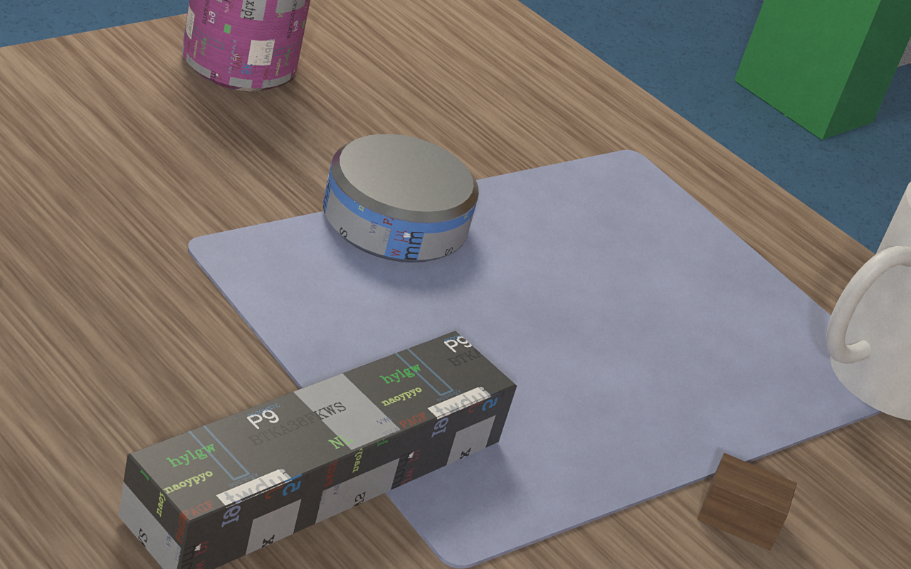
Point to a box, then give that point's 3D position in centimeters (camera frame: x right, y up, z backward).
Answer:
[312,453], at (-6.3, -7.4, -71.3)

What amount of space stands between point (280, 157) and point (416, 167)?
0.094 m

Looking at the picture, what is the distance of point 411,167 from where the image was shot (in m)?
0.923

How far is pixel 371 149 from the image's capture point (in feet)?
3.050

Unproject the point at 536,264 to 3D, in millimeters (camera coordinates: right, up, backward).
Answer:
(47, 12, -938)

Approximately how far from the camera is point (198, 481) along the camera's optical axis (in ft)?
2.241

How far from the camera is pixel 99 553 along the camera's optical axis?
2.276 feet

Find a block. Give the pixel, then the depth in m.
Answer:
(747,501), 0.781 m

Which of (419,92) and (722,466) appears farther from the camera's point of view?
(419,92)

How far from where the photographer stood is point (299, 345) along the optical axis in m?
0.831

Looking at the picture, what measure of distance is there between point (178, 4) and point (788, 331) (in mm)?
1597

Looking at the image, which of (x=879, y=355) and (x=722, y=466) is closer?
(x=722, y=466)

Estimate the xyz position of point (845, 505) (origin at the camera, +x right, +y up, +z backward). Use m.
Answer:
(0.199, -0.112, -0.831)

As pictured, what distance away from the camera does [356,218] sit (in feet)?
2.939

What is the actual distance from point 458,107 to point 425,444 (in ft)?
1.187

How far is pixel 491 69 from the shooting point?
111.7 cm

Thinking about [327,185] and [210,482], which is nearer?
[210,482]

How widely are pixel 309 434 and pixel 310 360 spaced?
0.348ft

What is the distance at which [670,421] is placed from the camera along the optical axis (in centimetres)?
85.0
